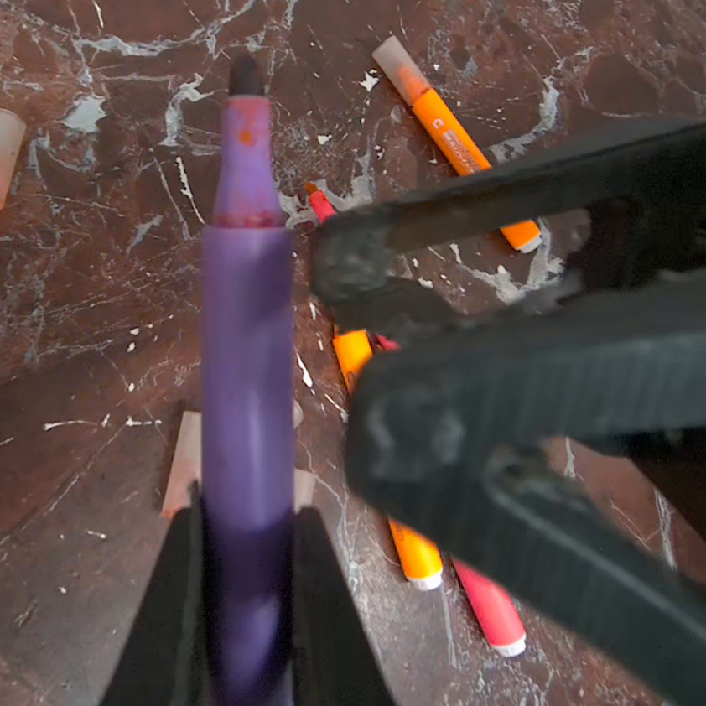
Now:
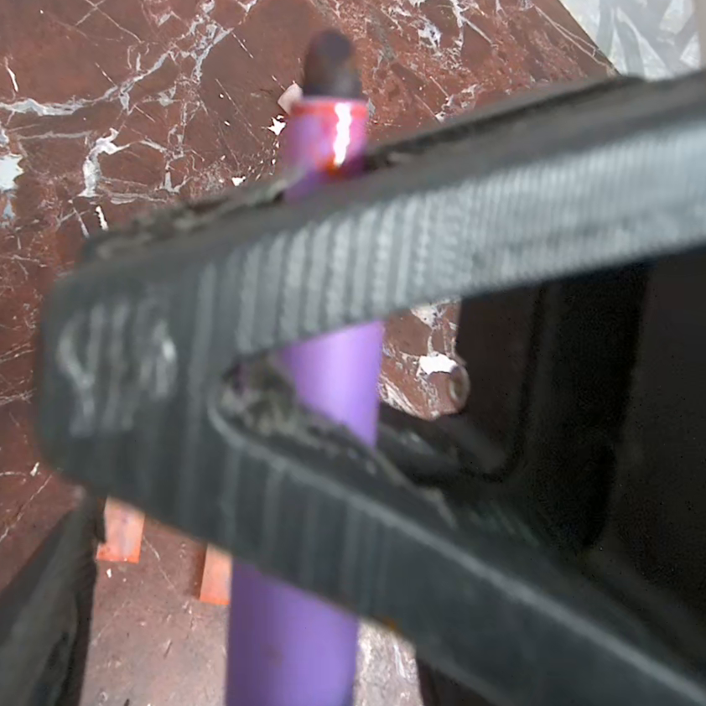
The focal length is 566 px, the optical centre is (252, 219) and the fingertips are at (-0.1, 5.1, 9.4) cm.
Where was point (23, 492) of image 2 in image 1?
[93, 442]
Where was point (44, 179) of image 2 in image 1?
[126, 123]
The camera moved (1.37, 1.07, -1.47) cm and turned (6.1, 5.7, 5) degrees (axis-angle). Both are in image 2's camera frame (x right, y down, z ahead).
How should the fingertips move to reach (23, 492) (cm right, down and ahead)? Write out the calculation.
Match in image 1: (93, 442)
Lens distortion: small
With the camera's turn undone = (93, 442) rotated by (-6.1, -5.7, -5) degrees = (45, 541)
Parallax in y = 541 − 492 = 49 px
Pixels from centre = 541 − 219 = 322 px
Depth = (focal length × move down − pixels from centre × move ahead) ÷ parallax = (566 × 1.07 − 322 × (-1.47)) ÷ 49 = (605.62 − (-473.34)) ÷ 49 = 1078.96 ÷ 49 = 22.0 cm
Right of the camera ≈ -8.9 cm
Down from the camera ≈ 9.9 cm
Offset = (right, down, depth) − fingertips = (-8.9, 9.9, 22.0) − (-0.1, 5.1, 9.4) = (-8.8, 4.8, 12.6) cm
Between the fingers? no
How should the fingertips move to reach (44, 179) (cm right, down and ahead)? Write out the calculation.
Match in image 1: (126, 123)
Lens distortion: small
With the camera's turn undone = (126, 123) rotated by (-6.1, -5.7, -5) degrees = (62, 196)
Parallax in x = 62 − 44 = 18 px
Pixels from centre = 62 − 252 = -190 px
Depth = (focal length × move right − pixels from centre × move ahead) ÷ parallax = (566 × 1.37 − (-190) × (-1.47)) ÷ 18 = (775.42 − 279.3) ÷ 18 = 496.12 ÷ 18 = 27.6 cm
Right of the camera ≈ -10.1 cm
Down from the camera ≈ -1.8 cm
Offset = (right, down, depth) − fingertips = (-10.1, -1.8, 27.6) − (-0.1, 5.1, 9.4) = (-10.0, -6.9, 18.2) cm
Between the fingers? no
